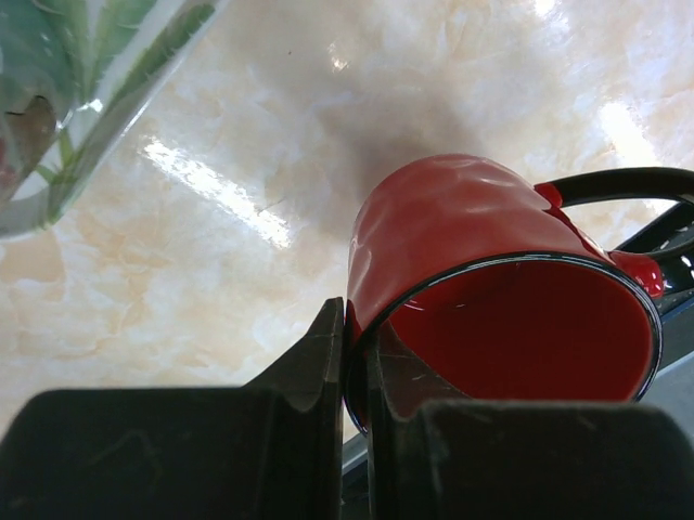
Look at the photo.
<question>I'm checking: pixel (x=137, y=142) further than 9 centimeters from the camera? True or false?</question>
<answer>True.</answer>
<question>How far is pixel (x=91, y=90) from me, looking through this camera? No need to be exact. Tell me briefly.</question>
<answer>Close to 16 centimeters.</answer>
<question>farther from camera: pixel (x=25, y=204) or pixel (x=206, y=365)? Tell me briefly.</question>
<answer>pixel (x=206, y=365)</answer>
